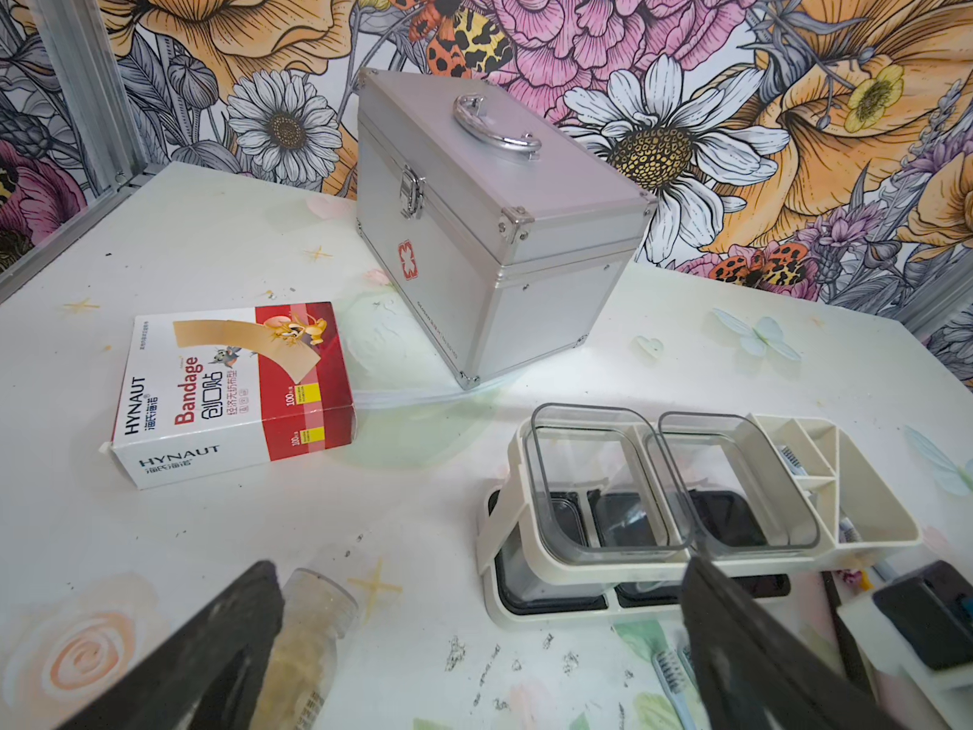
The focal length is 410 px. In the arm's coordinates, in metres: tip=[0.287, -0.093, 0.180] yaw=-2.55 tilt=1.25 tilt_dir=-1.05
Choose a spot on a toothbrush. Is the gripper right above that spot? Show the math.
Toothbrush: at (673, 677)
Going straight down, the gripper lands at: (411, 695)
Gap right in the picture ≈ 0.161 m
Gap up in the picture ≈ 0.012 m
Picture right, in the arm's axes = (cos(yaw), sin(yaw)) = (cos(-2.55), sin(-2.55)) = (-0.830, -0.558)
Picture up, in the arm's axes = (-sin(yaw), cos(yaw)) = (0.558, -0.830)
Move = gap right × picture right + gap up × picture up = 0.161 × (-0.830, -0.558) + 0.012 × (0.558, -0.830) = (-0.127, -0.100) m
New position = tip + move = (0.287, -0.093) + (-0.127, -0.100) = (0.160, -0.193) m
Distance to move = √((-0.127)² + (-0.100)²) = 0.162 m
Lined up (within 0.02 m)? 0.162 ≥ 0.02, so no
